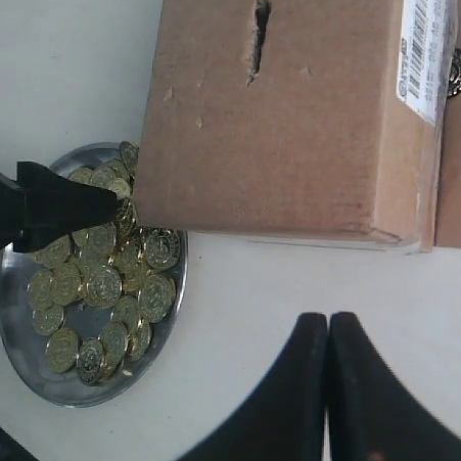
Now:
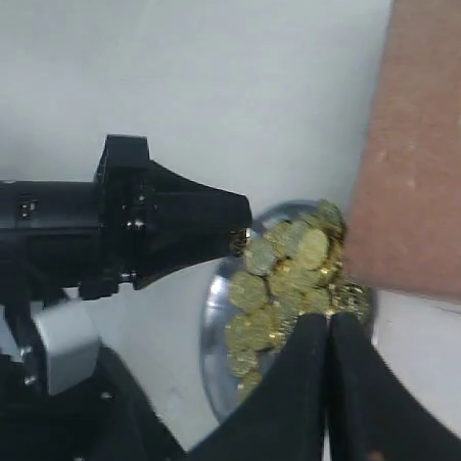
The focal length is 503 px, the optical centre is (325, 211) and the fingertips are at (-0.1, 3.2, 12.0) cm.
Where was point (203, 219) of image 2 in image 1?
out of view
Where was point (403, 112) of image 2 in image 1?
[188, 49]
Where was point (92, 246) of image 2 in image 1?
out of view
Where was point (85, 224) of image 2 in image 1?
out of view
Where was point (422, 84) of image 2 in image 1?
[206, 19]
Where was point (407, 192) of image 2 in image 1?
[194, 132]
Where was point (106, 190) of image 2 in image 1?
out of view
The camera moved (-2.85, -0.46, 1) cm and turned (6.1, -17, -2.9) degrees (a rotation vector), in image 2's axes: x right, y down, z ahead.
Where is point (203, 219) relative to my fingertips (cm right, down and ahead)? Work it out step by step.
Match in image 1: out of view, so can't triangulate
Depth by eye ≈ 30.7 cm
Right of the camera = (x − centre x) × depth ÷ focal length = (203 − 325) × 30.7 ÷ 503 = -7.4 cm
Down from the camera = (y − centre y) × depth ÷ focal length = (219 − 211) × 30.7 ÷ 503 = 0.5 cm
From the fingertips = (right, down, depth) − fingertips = (-7.4, 0.5, 30.7) − (-0.1, 3.2, 12.0) = (-7.3, -2.7, 18.7) cm
Between the fingers? no
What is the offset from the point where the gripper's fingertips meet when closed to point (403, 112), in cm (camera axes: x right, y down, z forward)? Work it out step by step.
Match in image 1: (188, 49)
Lens distortion: small
With the camera's turn undone = (188, 49) rotated by (-6.1, 17, 2.9) degrees = (349, 108)
Disparity in x = 349 − 403 = -54 px
Pixels from centre = 349 − 325 = 24 px
Depth = (focal length × move right − pixels from centre × move ahead) ÷ disparity = (503 × (-2.85) − 24 × 1) ÷ (-54) = (-1433.55 − 24) ÷ (-54) = -1457.55 ÷ (-54) = 27.0 cm
Right of the camera = (x − centre x) × depth ÷ focal length = (403 − 325) × 27.0 ÷ 503 = 4.2 cm
Down from the camera = (y − centre y) × depth ÷ focal length = (112 − 211) × 27.0 ÷ 503 = -5.3 cm
From the fingertips = (right, down, depth) − fingertips = (4.2, -5.3, 27.0) − (-0.1, 3.2, 12.0) = (4.3, -8.5, 15.0) cm
Between the fingers? no
